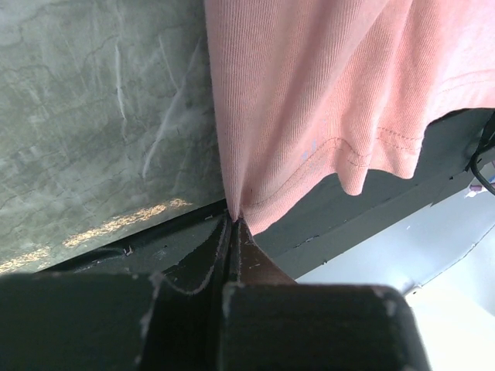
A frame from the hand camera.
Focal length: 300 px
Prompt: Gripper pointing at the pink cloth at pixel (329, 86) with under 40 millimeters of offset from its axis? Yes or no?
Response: No.

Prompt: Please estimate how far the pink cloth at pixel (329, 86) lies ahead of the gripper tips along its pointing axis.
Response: Around 2.6 centimeters.

